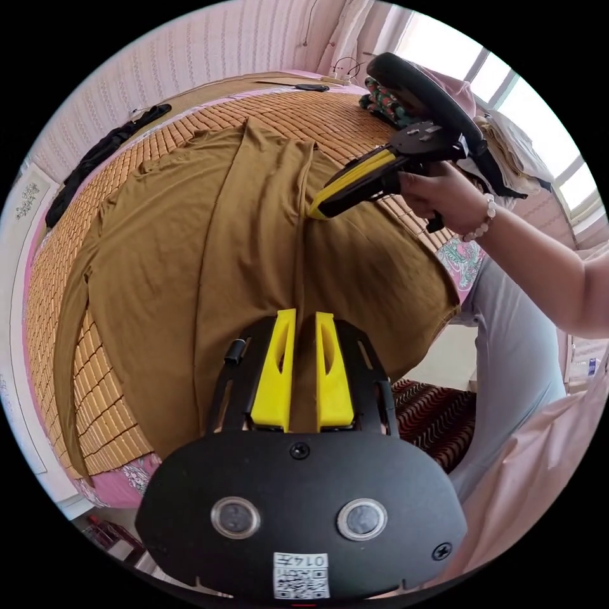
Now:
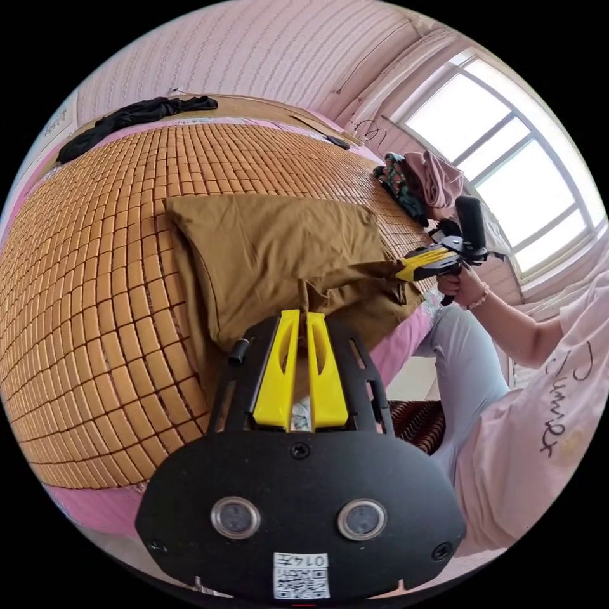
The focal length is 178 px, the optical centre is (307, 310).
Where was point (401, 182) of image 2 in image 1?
[393, 103]
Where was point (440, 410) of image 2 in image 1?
[474, 405]
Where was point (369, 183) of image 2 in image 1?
[355, 115]
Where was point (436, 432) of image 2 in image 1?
[460, 444]
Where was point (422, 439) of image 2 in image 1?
[439, 451]
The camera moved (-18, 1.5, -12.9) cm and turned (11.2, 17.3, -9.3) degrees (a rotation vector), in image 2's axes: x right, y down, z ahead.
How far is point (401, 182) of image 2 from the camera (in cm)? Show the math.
In image 1: (393, 103)
Lens distortion: too large to triangulate
Depth ≈ 70.6 cm
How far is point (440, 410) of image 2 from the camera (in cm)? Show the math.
In image 1: (474, 405)
Lens distortion: too large to triangulate
Depth ≈ 44.9 cm
